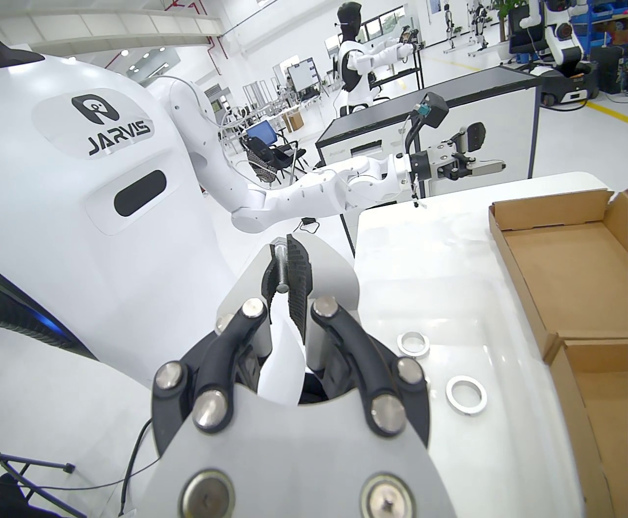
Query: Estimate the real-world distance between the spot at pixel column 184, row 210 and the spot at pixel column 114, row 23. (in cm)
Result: 537
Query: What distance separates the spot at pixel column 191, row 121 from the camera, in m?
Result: 0.38
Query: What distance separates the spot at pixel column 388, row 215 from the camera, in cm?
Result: 69
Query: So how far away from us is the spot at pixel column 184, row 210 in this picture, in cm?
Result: 28
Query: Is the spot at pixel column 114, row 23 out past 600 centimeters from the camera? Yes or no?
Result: No.
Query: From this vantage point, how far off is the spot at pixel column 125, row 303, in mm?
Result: 226
